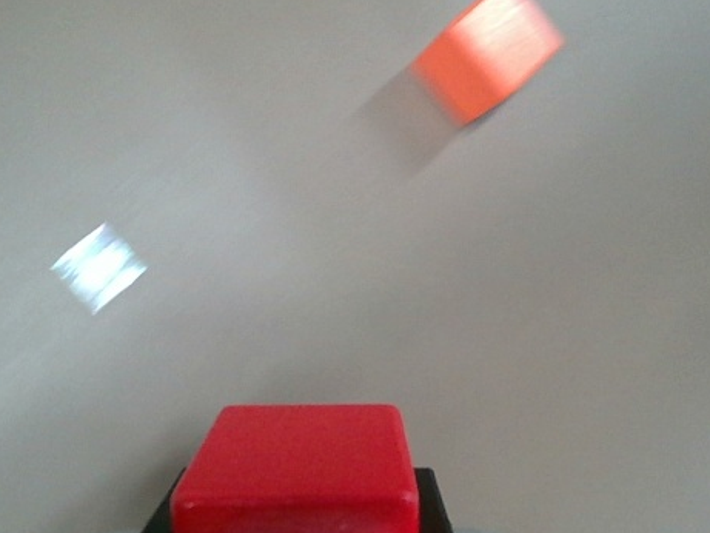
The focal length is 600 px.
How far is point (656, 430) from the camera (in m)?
0.378
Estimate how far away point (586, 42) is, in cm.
39.5
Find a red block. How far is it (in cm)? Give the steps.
Pixel: (294, 506)
Edges: (173, 520), (418, 520)
Apparent span = 418 - 173 = 245 px
True span: about 4.9 cm
Depth = focal length * true span / apparent span = 600 * 4.9 / 245 = 12.0 cm
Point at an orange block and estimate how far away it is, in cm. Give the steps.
Pixel: (499, 42)
Edges: (459, 17), (518, 86)
Apparent span = sqrt((518 - 459)^2 + (86 - 17)^2) = 91 px
True span: about 4.9 cm
Depth = focal length * true span / apparent span = 600 * 4.9 / 91 = 32.3 cm
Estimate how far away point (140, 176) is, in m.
0.292
